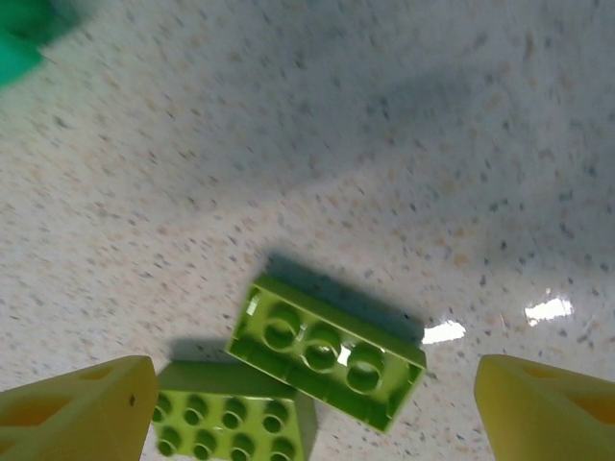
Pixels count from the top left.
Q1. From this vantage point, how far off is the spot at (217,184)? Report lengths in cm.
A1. 13.5cm.

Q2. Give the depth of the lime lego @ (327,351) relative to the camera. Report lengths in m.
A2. The depth is 0.134m.

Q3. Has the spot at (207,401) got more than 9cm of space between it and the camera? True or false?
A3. true

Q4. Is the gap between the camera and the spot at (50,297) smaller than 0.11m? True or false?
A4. false

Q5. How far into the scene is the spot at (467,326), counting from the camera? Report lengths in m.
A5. Roughly 0.126m.

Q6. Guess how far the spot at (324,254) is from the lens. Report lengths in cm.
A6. Its depth is about 13.2cm.

